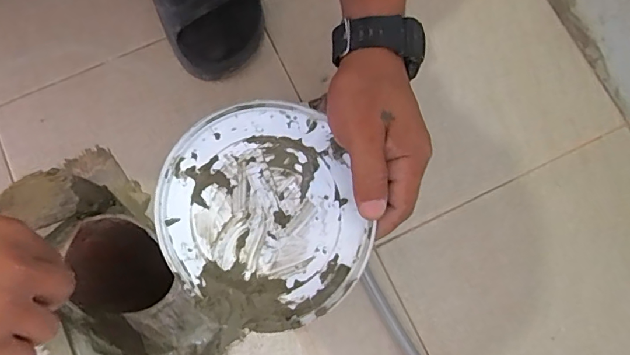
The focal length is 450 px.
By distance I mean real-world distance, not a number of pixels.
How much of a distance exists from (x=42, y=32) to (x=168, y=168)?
285 millimetres

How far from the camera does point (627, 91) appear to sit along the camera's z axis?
45.4cm

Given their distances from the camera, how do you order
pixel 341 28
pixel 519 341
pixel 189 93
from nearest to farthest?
pixel 341 28 < pixel 519 341 < pixel 189 93

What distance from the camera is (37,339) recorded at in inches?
10.48

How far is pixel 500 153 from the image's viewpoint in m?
0.465

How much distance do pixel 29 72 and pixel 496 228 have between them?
52.0 cm

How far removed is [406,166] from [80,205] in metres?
0.328

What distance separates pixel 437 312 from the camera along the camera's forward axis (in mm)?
429

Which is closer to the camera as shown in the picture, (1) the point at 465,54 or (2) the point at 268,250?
(2) the point at 268,250

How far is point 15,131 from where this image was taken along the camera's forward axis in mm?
467

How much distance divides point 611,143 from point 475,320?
239 millimetres

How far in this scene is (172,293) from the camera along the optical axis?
49.9 centimetres

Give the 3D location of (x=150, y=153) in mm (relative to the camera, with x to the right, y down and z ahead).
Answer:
(-168, -24, 457)

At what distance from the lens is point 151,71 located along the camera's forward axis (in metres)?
0.482

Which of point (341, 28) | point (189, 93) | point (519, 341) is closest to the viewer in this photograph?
point (341, 28)

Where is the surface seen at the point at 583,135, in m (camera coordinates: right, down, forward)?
(0.284, -0.044, 0.473)

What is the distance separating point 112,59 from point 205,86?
10.7cm

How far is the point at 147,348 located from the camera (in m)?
0.475

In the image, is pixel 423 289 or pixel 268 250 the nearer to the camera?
pixel 268 250

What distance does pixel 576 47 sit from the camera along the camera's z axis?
1.615 feet

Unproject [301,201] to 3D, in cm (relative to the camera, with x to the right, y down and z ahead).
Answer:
(-1.0, 1.8, 33.8)

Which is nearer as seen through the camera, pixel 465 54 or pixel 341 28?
pixel 341 28

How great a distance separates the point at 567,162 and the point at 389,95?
0.906 feet
